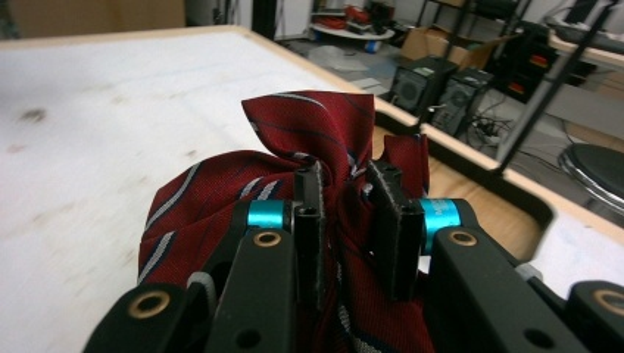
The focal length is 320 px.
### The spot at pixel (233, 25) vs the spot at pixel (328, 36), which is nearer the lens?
The spot at pixel (233, 25).

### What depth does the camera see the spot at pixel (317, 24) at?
264 centimeters.

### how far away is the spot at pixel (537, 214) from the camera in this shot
27 centimeters.

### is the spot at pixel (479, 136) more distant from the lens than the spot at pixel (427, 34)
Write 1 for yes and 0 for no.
0

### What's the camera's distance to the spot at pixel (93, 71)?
39 centimeters.

